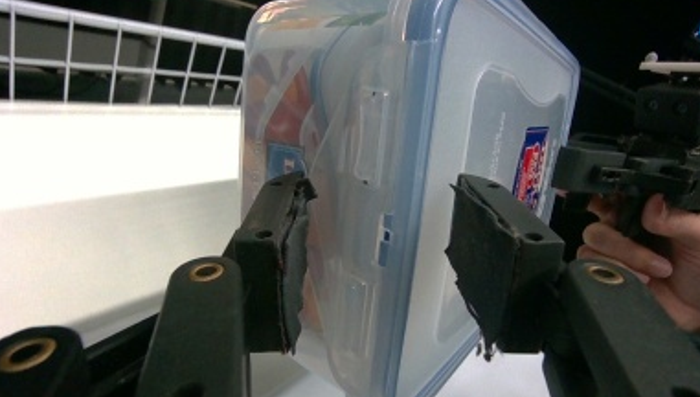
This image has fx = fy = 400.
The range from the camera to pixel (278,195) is 9.3 cm.
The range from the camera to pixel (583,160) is 21.4 cm.
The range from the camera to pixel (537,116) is 20.8 cm.
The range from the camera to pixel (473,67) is 12.1 cm.
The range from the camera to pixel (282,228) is 7.8 cm.
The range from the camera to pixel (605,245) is 27.7 cm.
